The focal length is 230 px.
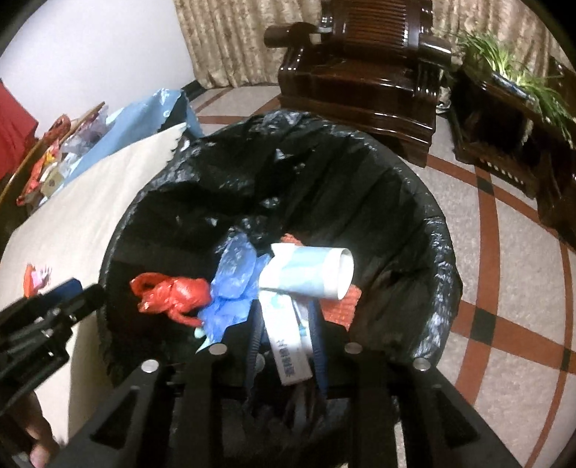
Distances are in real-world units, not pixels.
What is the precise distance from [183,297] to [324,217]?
17.9 cm

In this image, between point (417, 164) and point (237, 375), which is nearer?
point (237, 375)

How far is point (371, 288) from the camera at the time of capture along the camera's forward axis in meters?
0.206

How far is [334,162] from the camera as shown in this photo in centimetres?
23.0

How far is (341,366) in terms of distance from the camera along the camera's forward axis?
69 mm

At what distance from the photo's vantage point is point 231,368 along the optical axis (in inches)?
2.63

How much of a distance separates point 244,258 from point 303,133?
152 mm

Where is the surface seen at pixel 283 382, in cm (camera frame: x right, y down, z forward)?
(-0.4, 14.2, 18.7)

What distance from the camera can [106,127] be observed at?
1.939 feet

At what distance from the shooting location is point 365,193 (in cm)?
21.0

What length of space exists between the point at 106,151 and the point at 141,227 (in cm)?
48.1

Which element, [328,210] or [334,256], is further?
[328,210]

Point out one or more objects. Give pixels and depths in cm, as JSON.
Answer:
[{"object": "white strip box", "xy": [288, 350], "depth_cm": 20.1}]

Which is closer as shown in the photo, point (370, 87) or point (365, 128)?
point (370, 87)

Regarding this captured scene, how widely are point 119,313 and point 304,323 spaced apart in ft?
0.624

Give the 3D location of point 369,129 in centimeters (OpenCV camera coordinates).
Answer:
(37.6, -48.4, 92.7)

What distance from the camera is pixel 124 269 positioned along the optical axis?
0.655ft

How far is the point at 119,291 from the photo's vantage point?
0.183 meters
